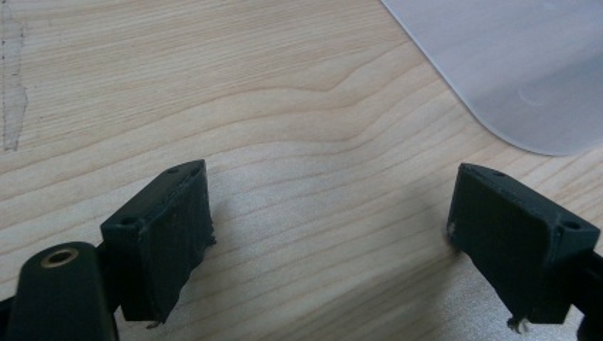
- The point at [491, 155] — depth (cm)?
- The camera sees the point at [491, 155] at a depth of 15.2 cm.
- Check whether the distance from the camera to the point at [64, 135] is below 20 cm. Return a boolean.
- true
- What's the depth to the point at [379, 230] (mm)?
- The point at [379, 230] has a depth from the camera of 132 mm.
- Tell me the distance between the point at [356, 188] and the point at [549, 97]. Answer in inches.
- The estimated distance from the point at [549, 97] to the point at [356, 188] is 5.0 in.
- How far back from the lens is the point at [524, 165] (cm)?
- Relative to the camera, the point at [524, 165] sits at a depth of 15.0 cm.
